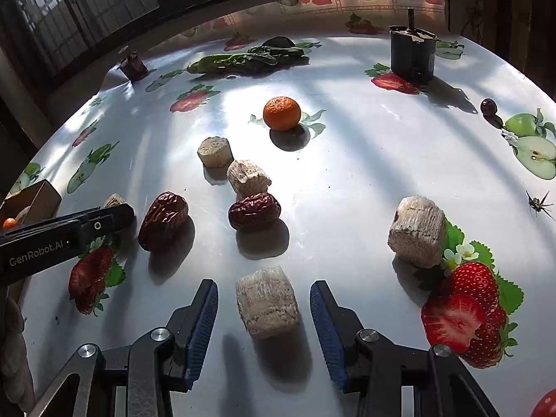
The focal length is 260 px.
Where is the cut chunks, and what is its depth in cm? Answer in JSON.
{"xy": [267, 303], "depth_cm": 10.5}
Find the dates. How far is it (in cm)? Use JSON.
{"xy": [163, 220], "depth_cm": 15.7}
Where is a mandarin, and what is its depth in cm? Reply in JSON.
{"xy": [281, 113], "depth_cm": 19.8}
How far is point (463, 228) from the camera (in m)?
0.120
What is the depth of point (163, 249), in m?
0.168
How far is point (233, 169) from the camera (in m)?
0.164
